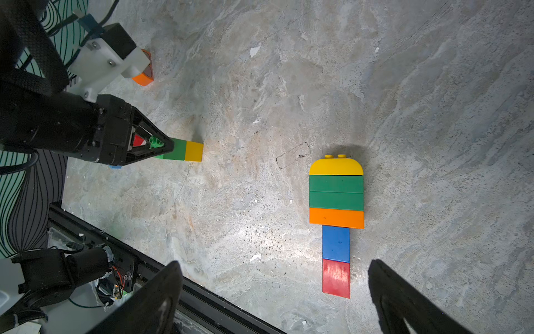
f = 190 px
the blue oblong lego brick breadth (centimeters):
3
